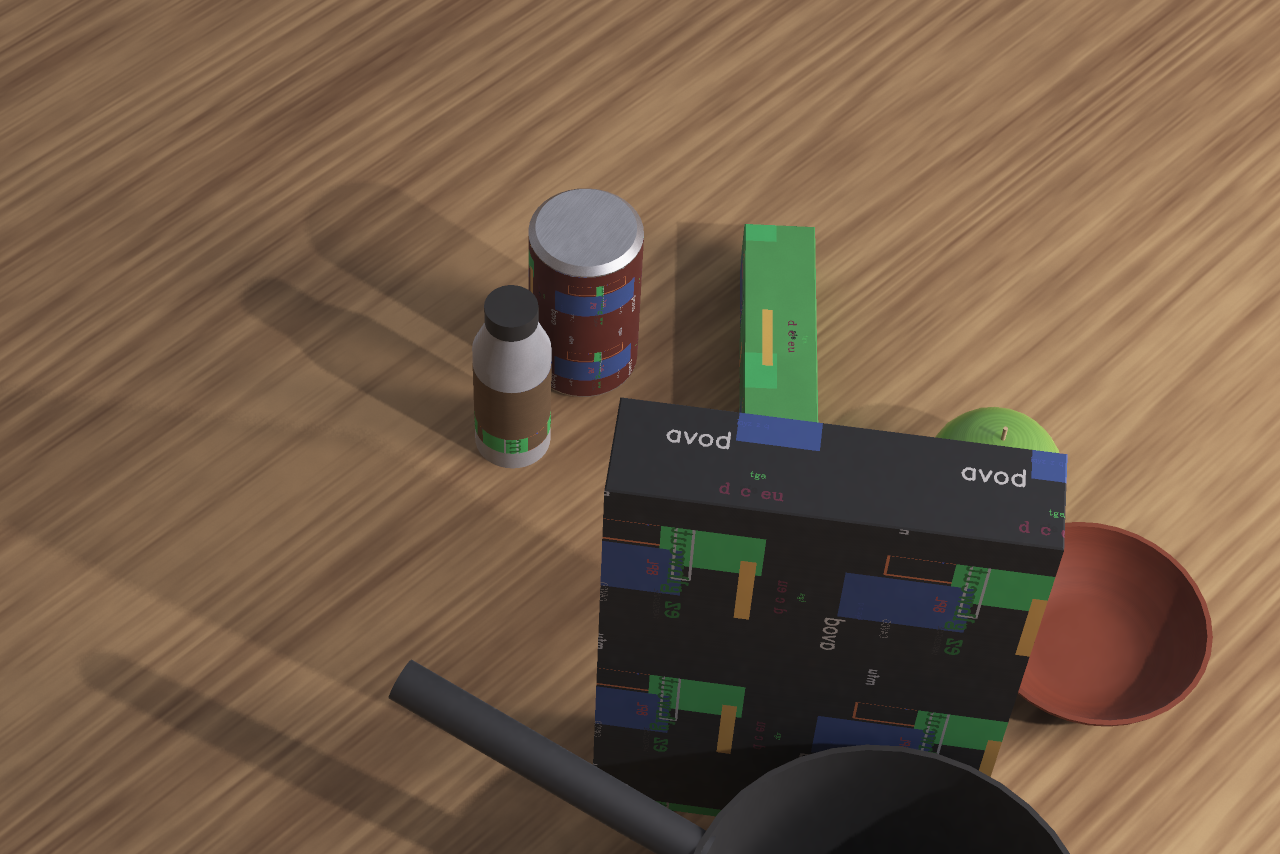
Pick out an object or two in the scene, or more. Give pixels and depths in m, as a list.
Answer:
- box (778, 322): 1.452 m
- bowl (1117, 631): 1.376 m

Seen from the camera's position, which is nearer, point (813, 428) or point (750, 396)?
point (813, 428)

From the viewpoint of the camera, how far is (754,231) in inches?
58.79

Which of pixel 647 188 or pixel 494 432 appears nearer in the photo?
pixel 494 432

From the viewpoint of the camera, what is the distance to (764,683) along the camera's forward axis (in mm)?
1183

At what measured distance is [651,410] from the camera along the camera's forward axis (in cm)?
109.3

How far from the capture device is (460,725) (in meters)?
1.178

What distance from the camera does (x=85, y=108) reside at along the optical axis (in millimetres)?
1587

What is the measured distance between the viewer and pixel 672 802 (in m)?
1.296

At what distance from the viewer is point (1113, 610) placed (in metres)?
1.384

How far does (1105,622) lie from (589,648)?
29.3 cm

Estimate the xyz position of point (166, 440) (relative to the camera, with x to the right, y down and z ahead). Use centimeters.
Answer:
(-28.0, 0.8, 143.5)

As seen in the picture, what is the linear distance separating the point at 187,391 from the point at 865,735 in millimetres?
488

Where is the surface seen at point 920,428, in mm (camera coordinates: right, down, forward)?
(169, 1, 1459)

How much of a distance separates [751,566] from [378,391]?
42.5 cm

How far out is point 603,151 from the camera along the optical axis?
158.1cm

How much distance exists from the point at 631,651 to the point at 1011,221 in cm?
51.3
